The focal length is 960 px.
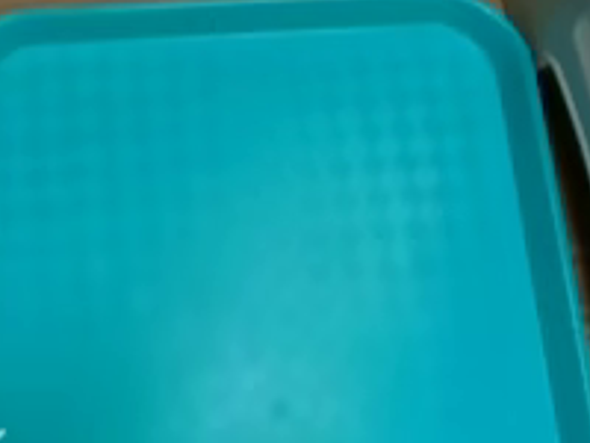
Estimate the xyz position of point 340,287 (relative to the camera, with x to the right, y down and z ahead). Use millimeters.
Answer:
(22, 33, 477)

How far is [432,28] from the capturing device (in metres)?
0.517

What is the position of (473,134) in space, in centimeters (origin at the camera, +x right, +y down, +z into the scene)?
(9.3, -4.6, 50.6)

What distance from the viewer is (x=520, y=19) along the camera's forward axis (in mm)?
513

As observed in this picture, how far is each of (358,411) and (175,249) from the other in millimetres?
118

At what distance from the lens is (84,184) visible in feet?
1.545

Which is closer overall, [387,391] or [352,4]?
[387,391]

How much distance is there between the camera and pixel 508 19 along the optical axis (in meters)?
0.514

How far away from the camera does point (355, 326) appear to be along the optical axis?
47.4 cm

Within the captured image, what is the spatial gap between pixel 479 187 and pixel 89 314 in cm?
20.8

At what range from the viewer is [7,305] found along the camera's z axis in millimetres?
452

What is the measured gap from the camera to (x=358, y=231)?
485 millimetres

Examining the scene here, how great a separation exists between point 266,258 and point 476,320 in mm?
109

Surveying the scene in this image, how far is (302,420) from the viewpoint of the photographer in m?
0.460

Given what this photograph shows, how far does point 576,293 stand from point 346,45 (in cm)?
17.3

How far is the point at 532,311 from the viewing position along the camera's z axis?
0.490m

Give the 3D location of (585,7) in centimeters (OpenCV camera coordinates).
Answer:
(13.7, -10.1, 45.7)

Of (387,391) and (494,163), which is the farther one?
(494,163)

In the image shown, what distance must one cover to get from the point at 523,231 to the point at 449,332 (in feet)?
0.218

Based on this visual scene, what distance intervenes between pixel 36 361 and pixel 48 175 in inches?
3.58
